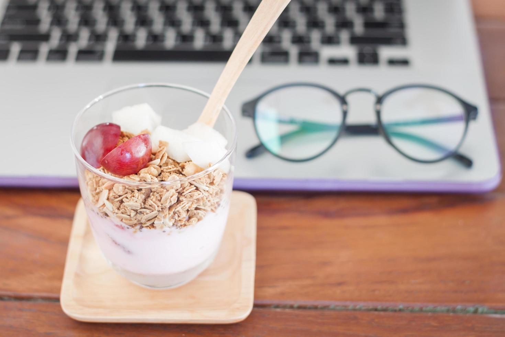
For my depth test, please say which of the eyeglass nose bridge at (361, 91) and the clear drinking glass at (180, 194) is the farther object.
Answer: the eyeglass nose bridge
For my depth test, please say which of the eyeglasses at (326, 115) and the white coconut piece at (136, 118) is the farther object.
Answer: the eyeglasses
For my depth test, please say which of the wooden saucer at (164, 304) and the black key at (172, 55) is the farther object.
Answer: the black key
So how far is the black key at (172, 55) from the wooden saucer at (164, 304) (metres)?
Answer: about 0.186 metres
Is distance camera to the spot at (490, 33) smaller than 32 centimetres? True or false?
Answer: false
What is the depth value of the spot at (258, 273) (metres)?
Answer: about 0.388 metres
